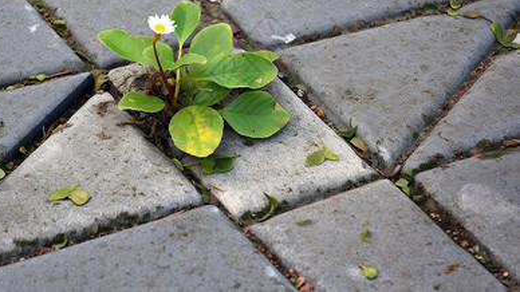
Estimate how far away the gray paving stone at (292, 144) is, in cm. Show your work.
Endpoints: (269, 85), (367, 181)
Actual size ≈ 9.9 cm
Apparent size = √((367 - 269)² + (181 - 85)²) = 137 px
Focal length ≈ 1400 px
Distance = focal length × actual size / apparent size = 1400 × 9.9 / 137 = 101.2 cm
